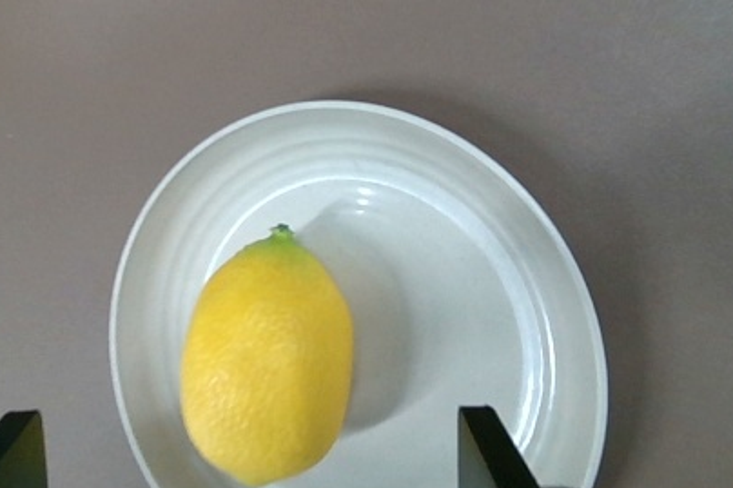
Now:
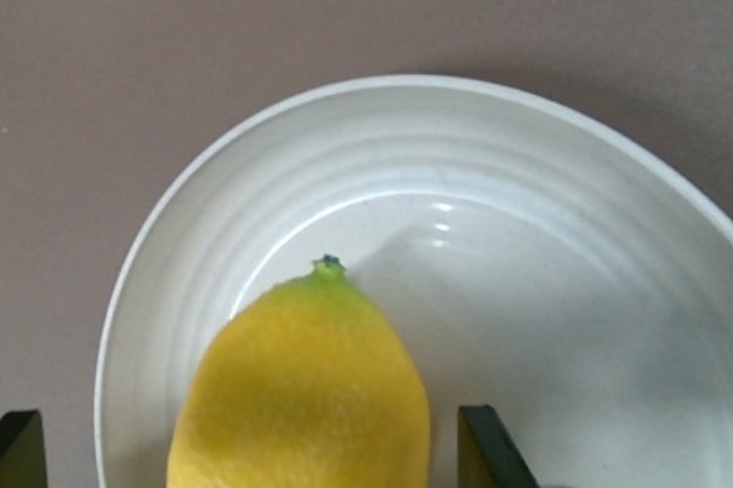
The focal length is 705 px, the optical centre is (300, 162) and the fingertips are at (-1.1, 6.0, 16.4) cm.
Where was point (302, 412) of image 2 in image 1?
[271, 323]
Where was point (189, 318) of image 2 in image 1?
[177, 275]
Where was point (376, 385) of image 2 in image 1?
[318, 306]
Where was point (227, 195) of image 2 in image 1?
[205, 183]
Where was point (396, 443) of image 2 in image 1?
[332, 340]
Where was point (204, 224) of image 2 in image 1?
[188, 205]
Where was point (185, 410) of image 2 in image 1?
[192, 329]
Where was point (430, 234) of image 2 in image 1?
[350, 206]
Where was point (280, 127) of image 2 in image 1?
[242, 135]
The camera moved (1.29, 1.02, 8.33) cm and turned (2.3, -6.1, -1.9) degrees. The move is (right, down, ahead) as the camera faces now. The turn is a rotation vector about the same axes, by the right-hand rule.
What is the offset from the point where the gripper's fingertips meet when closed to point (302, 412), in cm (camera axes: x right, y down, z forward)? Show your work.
Match in image 1: (271, 323)
Lens distortion: small
With the camera's turn undone = (271, 323) rotated by (-2.3, 6.1, 1.9) degrees = (340, 353)
Parallax in y = 353 − 412 = -59 px
Pixels from centre = 353 − 162 = 191 px
Depth = (focal length × move down − pixels from centre × move ahead) ÷ parallax = (705 × 1.02 − 191 × 8.33) ÷ (-59) = (719.1 − 1591.03) ÷ (-59) = -871.93 ÷ (-59) = 14.8 cm
Right of the camera = (x − centre x) × depth ÷ focal length = (302 − 300) × 14.8 ÷ 705 = 0.0 cm
Down from the camera = (y − centre y) × depth ÷ focal length = (412 − 162) × 14.8 ÷ 705 = 5.2 cm
Offset = (right, down, depth) − fingertips = (0.0, 5.2, 14.8) − (-1.1, 6.0, 16.4) = (1.1, -0.8, -1.6) cm
Between the fingers? yes
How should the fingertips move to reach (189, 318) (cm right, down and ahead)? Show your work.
Match in image 1: (177, 275)
Lens distortion: small
With the camera's turn undone = (177, 275) rotated by (-2.3, 6.1, 1.9) degrees = (249, 300)
Parallax in x = 249 − 189 = 60 px
Pixels from centre = 249 − 300 = -51 px
Depth = (focal length × move right − pixels from centre × move ahead) ÷ parallax = (705 × 1.29 − (-51) × 8.33) ÷ 60 = (909.45 − (-424.83)) ÷ 60 = 1334.28 ÷ 60 = 22.2 cm
Right of the camera = (x − centre x) × depth ÷ focal length = (189 − 300) × 22.2 ÷ 705 = -3.5 cm
Down from the camera = (y − centre y) × depth ÷ focal length = (318 − 162) × 22.2 ÷ 705 = 4.9 cm
Offset = (right, down, depth) − fingertips = (-3.5, 4.9, 22.2) − (-1.1, 6.0, 16.4) = (-2.4, -1.1, 5.8) cm
Between the fingers? no
